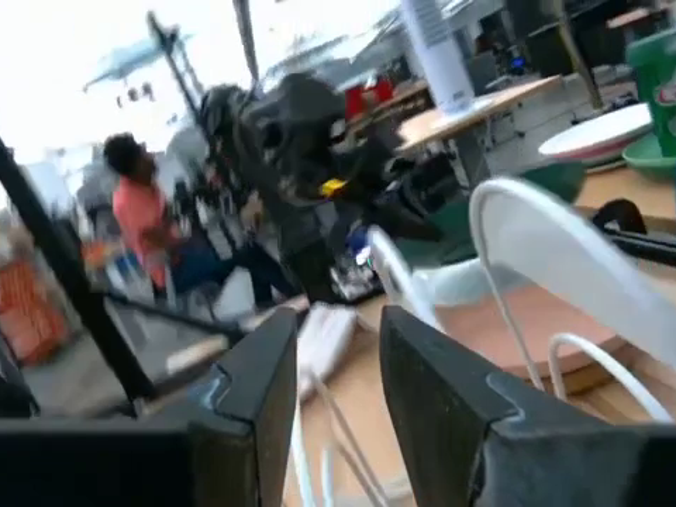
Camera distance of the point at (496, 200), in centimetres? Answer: About 21.5 cm
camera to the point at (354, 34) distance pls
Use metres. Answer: About 5.081 m
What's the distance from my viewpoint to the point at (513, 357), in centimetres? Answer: About 46.3 cm
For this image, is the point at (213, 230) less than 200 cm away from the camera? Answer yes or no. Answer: No
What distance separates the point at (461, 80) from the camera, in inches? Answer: About 86.3 in
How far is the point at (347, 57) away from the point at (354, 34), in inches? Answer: About 9.8 in
